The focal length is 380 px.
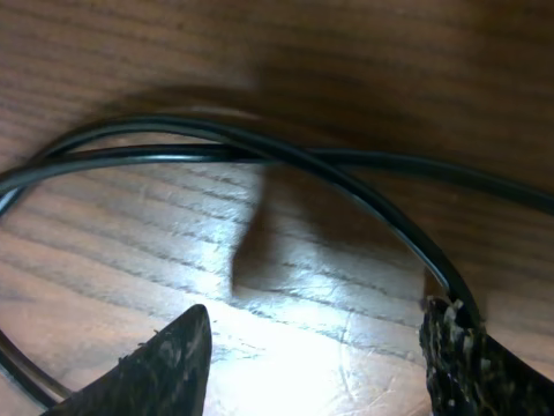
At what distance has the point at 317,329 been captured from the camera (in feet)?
0.357

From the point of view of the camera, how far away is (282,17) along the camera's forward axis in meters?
0.086

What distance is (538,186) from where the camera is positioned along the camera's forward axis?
0.085 metres

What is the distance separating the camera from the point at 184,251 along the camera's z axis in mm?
109

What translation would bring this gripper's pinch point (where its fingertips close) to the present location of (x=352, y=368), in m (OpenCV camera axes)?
(0.015, 0.013, 0.016)

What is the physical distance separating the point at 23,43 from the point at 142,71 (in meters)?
0.032

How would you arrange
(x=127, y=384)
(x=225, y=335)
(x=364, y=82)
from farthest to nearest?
(x=225, y=335) → (x=364, y=82) → (x=127, y=384)

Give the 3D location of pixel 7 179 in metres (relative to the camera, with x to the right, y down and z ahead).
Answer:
(-0.074, -0.008, 0.109)

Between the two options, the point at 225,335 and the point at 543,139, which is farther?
the point at 225,335

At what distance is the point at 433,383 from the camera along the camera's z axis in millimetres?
97

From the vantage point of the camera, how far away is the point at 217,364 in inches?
4.69

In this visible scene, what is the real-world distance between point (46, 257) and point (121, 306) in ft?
0.088

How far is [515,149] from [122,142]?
9.9 centimetres

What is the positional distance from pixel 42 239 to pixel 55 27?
6.0 centimetres

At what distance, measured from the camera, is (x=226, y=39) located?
0.295ft

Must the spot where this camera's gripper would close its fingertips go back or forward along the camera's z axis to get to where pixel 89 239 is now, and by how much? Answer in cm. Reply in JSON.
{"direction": "forward", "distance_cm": 2.0}

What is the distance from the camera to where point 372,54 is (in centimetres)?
8.4

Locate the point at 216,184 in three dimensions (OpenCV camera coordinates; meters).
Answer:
(-0.016, -0.006, 0.101)

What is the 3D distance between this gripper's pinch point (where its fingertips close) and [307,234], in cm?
2.8

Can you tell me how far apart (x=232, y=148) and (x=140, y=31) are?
0.035m

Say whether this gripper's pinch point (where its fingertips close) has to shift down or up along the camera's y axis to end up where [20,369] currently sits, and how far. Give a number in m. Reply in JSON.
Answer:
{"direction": "down", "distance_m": 0.020}

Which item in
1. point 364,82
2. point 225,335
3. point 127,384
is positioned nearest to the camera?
point 127,384

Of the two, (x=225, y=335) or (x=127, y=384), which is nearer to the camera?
(x=127, y=384)

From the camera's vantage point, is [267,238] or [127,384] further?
[267,238]

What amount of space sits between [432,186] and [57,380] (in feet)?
0.451

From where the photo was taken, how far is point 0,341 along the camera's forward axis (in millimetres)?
132

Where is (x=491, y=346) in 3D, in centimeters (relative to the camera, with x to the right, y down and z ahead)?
(4.3, 2.8, 7.2)
